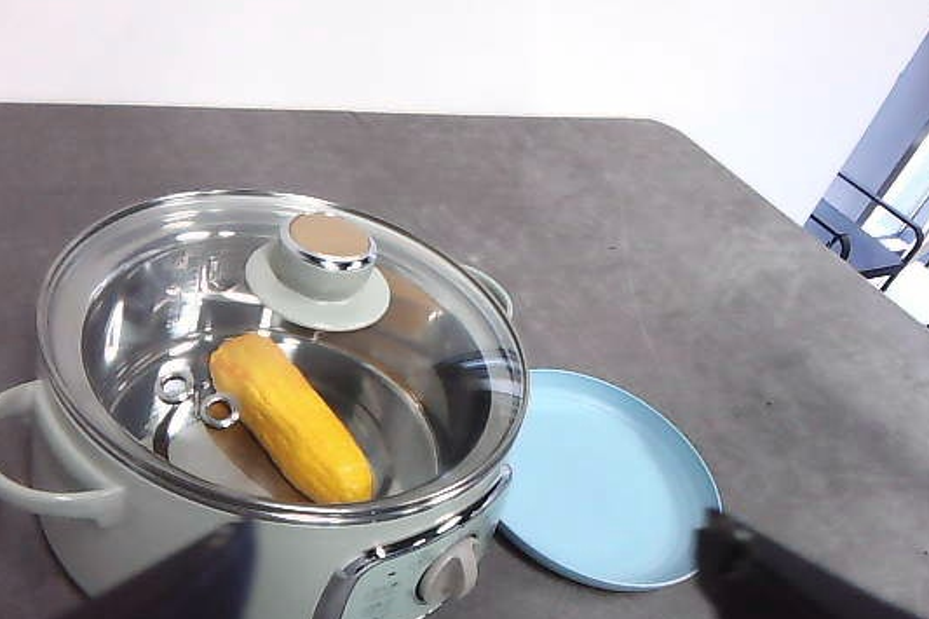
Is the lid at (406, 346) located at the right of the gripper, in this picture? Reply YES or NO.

NO.

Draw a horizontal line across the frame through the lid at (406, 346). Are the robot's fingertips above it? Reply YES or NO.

NO.

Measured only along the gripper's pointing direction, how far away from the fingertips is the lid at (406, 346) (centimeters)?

36 cm.

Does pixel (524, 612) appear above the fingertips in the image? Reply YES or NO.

NO.

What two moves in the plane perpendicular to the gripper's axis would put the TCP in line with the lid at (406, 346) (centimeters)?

5 cm to the left, 9 cm down.

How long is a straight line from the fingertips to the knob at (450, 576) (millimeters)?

258 mm.

